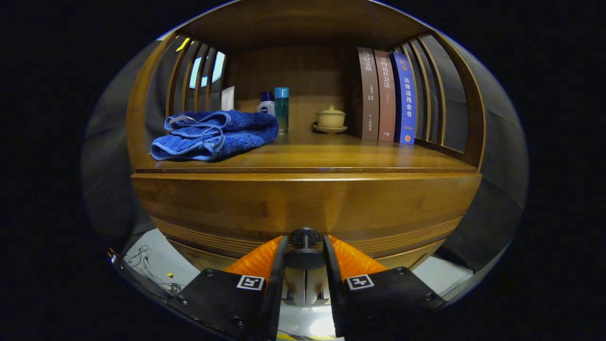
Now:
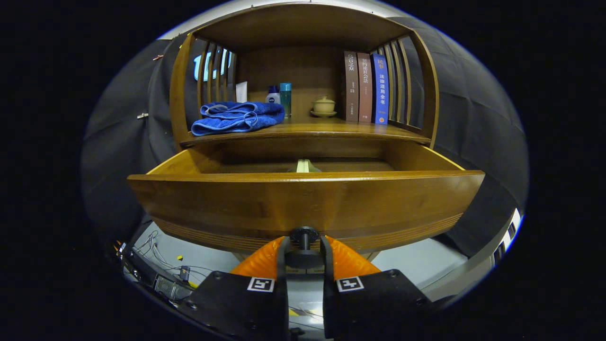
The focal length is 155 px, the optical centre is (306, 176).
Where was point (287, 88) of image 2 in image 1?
[283, 94]
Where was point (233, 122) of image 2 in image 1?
[193, 143]
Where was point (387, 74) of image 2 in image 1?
[412, 77]
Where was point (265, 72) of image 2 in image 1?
[261, 76]
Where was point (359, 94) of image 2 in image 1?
[379, 102]
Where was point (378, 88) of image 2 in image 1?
[403, 95]
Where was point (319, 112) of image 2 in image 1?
[324, 126]
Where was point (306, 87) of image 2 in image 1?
[308, 95]
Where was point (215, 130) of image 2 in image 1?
[173, 154]
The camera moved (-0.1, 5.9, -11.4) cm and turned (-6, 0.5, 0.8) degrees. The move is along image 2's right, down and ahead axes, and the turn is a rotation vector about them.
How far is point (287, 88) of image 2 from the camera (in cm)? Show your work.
In image 1: (283, 94)
Lens distortion: too large to triangulate
Depth ≈ 41.3 cm
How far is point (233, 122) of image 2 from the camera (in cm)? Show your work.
In image 1: (193, 143)
Lens distortion: too large to triangulate
Depth ≈ 25.3 cm
